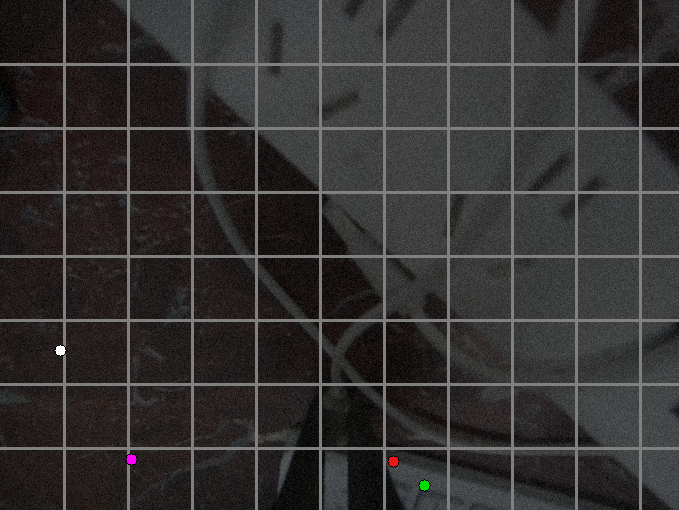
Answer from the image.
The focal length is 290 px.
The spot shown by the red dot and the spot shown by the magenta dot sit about 11 centimeters from each other.
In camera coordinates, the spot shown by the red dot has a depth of 10 centimeters.
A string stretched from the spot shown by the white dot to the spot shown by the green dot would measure 14 centimeters.
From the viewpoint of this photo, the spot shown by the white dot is 11 centimeters away.
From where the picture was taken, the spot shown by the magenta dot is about 12 centimeters away.
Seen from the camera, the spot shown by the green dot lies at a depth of 10 centimeters.
